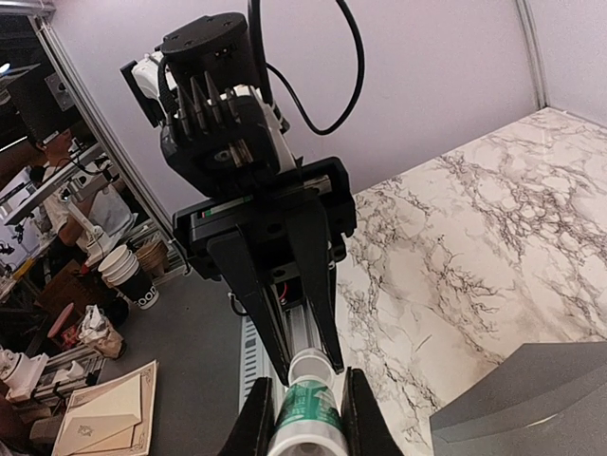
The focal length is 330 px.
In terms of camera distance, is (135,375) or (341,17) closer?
(135,375)

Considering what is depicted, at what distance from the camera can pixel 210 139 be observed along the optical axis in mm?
98

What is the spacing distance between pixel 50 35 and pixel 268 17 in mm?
492

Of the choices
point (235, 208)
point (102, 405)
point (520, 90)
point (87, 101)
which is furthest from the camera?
point (520, 90)

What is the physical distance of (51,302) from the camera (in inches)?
95.61

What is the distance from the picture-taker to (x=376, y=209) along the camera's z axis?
619mm

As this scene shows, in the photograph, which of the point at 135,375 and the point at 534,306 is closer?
the point at 534,306

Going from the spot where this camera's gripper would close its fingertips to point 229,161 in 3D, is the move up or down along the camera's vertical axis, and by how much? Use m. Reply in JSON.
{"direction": "up", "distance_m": 0.076}

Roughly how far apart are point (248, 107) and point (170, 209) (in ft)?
2.336

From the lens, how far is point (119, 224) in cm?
148.5

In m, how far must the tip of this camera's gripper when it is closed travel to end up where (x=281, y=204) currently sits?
0.094

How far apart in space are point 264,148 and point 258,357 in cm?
39.7

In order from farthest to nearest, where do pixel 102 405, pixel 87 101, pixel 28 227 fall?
1. pixel 28 227
2. pixel 87 101
3. pixel 102 405

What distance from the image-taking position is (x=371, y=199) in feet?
2.158

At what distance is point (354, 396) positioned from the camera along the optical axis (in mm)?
75

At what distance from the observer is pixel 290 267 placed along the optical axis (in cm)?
20.0

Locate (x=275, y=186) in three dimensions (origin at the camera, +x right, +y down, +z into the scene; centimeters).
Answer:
(-1.1, -2.1, 17.6)

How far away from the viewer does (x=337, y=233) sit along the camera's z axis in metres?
0.196

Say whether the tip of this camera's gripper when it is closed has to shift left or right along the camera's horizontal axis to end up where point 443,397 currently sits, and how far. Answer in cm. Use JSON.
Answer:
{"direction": "right", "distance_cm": 15.1}

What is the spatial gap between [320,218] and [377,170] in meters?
0.632

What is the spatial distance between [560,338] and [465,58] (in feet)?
2.111

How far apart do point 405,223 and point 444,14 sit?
1.615 feet

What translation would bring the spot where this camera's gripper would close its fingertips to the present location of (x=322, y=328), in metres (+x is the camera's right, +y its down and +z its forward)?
(0.011, -0.005, 0.050)

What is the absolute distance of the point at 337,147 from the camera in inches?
28.09

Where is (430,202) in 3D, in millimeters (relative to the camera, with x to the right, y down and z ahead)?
(243, -41, 558)

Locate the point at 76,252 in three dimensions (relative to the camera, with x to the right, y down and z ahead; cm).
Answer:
(-218.3, 26.3, 274.7)

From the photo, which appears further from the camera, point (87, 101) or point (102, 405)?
point (87, 101)
